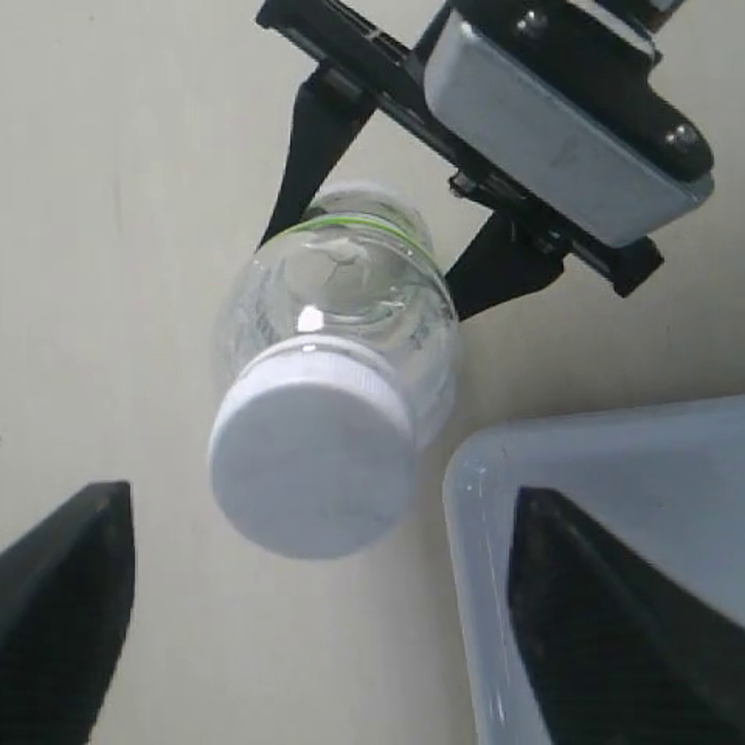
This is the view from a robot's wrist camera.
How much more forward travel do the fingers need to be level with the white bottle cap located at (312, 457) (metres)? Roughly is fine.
0.02
